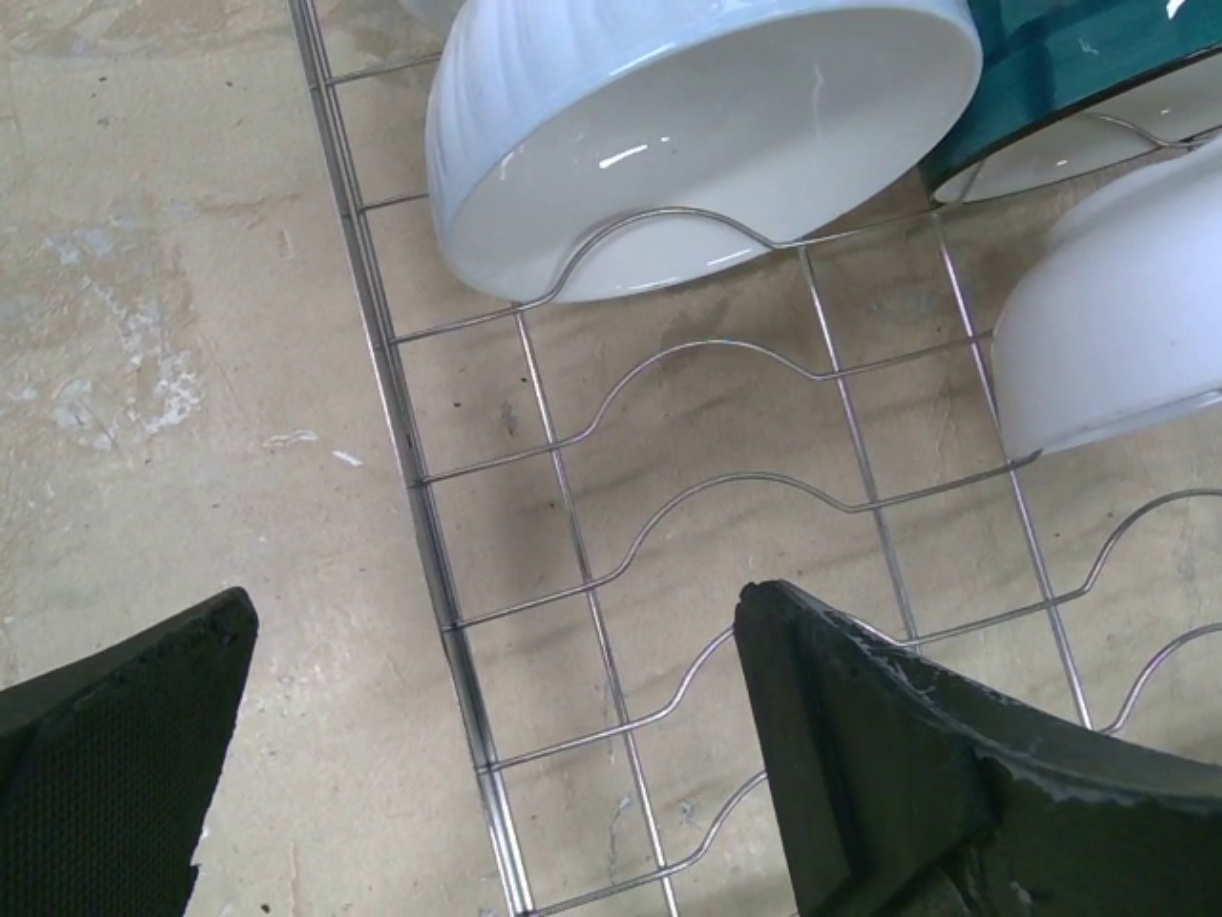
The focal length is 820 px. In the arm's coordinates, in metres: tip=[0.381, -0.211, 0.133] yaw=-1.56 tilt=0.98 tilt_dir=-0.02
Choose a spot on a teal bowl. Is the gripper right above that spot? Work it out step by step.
Teal bowl: pixel (1104, 58)
Where the gripper would land: (508, 600)
Offset right in the picture ≈ 0.119 m
Offset up in the picture ≈ 0.111 m
Picture right, in the arm's axes = (cos(yaw), sin(yaw)) = (cos(-1.56), sin(-1.56)) = (0.011, -1.000)
Picture up, in the arm's axes = (-sin(yaw), cos(yaw)) = (1.000, 0.011)
Move = offset right × picture right + offset up × picture up = 0.119 × (0.011, -1.000) + 0.111 × (1.000, 0.011) = (0.112, -0.118) m
Target = tip + move = (0.381, -0.211) + (0.112, -0.118) = (0.493, -0.329) m
Distance to move = √(0.112² + (-0.118)²) = 0.163 m
Lined up (within 0.02 m)? 0.163 ≥ 0.02, so no
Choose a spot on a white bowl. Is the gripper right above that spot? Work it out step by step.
White bowl: pixel (592, 67)
Where the gripper would land: (508, 600)
Offset right in the picture ≈ 0.013 m
Offset up in the picture ≈ 0.096 m
Picture right, in the arm's axes = (cos(yaw), sin(yaw)) = (cos(-1.56), sin(-1.56)) = (0.011, -1.000)
Picture up, in the arm's axes = (-sin(yaw), cos(yaw)) = (1.000, 0.011)
Move = offset right × picture right + offset up × picture up = 0.013 × (0.011, -1.000) + 0.096 × (1.000, 0.011) = (0.096, -0.012) m
Target = tip + move = (0.381, -0.211) + (0.096, -0.012) = (0.477, -0.223) m
Distance to move = √(0.096² + (-0.012)²) = 0.097 m
Lined up (within 0.02 m)? 0.097 ≥ 0.02, so no
